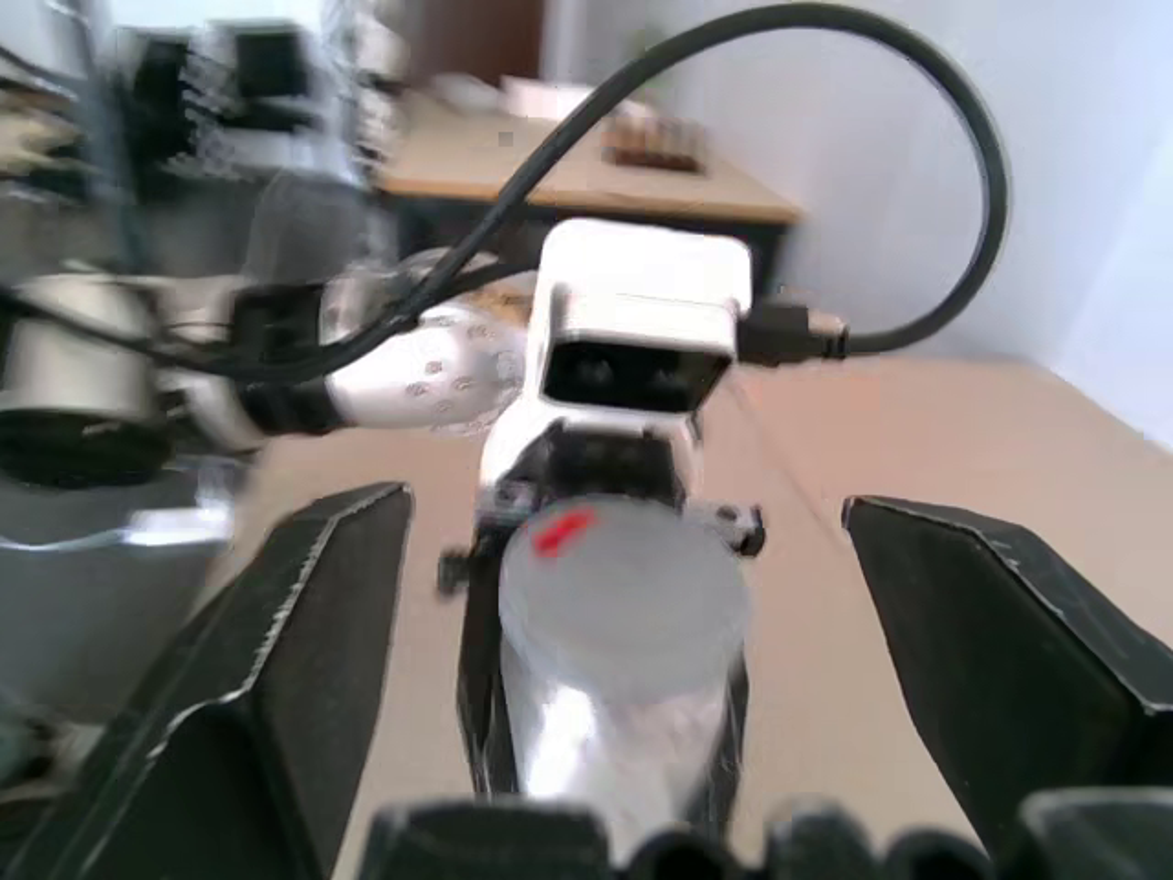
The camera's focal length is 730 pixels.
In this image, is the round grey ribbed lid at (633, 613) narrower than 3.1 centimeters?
no
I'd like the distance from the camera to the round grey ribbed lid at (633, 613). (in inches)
5.0
